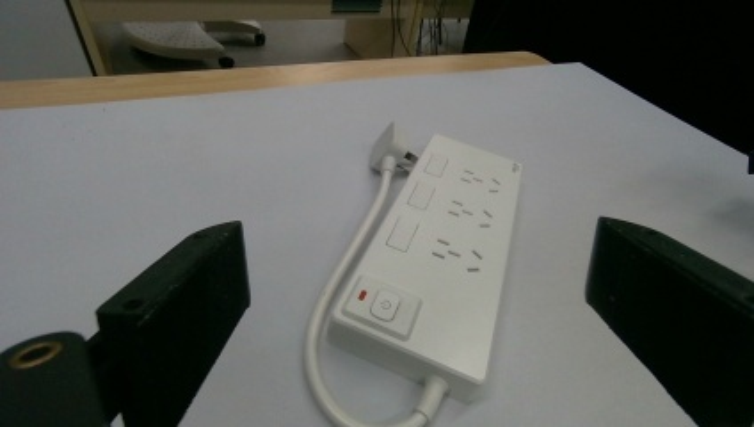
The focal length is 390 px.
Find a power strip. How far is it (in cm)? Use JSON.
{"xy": [417, 306], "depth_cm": 21.4}
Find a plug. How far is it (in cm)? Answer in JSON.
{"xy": [392, 146], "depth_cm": 31.6}
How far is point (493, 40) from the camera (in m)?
1.484
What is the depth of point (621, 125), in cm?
48.8
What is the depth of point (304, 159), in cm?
33.7
